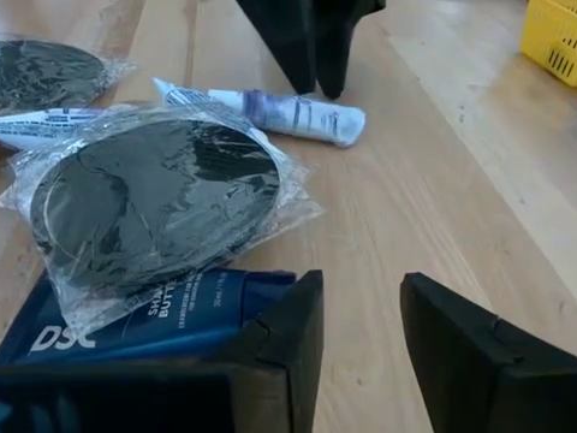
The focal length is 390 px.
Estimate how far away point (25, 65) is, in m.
0.24
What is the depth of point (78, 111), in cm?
19.8
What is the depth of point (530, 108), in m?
0.33
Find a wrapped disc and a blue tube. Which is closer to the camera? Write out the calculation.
Wrapped disc: pixel (153, 197), depth ≈ 15.5 cm
Blue tube: pixel (142, 319), depth ≈ 13.2 cm
Depths: 13.2 < 15.5
Closer to the camera: blue tube
